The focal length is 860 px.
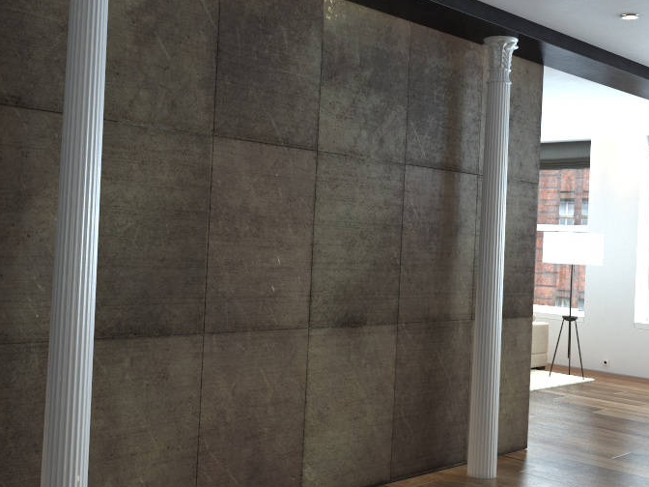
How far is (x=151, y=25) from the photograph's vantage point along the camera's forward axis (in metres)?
4.10

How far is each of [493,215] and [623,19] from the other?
4.90ft

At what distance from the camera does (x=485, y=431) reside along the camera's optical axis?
5.58 meters

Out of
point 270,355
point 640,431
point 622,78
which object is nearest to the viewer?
point 270,355

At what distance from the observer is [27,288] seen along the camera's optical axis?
373 cm

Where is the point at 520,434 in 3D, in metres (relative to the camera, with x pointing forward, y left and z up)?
(6.36, -1.46, -1.42)

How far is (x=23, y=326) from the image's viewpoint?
3730 millimetres

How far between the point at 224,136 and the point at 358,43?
115 centimetres

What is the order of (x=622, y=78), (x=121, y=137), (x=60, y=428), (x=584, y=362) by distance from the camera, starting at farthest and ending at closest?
1. (x=584, y=362)
2. (x=622, y=78)
3. (x=121, y=137)
4. (x=60, y=428)

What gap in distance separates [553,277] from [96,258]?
901 centimetres

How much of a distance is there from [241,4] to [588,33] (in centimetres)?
259

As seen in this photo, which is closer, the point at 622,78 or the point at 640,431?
the point at 622,78

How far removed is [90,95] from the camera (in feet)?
11.7

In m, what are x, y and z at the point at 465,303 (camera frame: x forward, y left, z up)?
(5.85, -0.96, -0.41)

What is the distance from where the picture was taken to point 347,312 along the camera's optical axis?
507 cm

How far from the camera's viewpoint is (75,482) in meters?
3.58

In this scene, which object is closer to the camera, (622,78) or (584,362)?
(622,78)

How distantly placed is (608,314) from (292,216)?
7.11 metres

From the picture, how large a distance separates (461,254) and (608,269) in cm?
558

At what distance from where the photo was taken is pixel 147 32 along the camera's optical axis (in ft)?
13.4

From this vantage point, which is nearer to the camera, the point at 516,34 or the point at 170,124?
the point at 170,124

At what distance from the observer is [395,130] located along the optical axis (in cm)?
530

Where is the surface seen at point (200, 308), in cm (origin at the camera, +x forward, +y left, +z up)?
(435, 62, -33)
